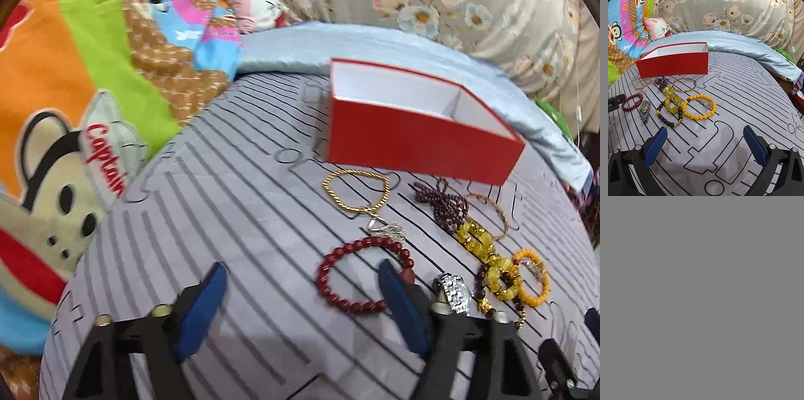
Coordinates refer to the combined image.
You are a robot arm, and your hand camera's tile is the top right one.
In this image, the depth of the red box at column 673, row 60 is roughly 227 millimeters.
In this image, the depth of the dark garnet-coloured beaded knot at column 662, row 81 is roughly 224 millimeters.
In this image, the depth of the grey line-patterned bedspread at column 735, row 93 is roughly 204 millimeters.
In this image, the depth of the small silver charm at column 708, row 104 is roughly 180 millimeters.
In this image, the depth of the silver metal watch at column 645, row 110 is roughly 149 millimeters.
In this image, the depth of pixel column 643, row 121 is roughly 140 millimeters.
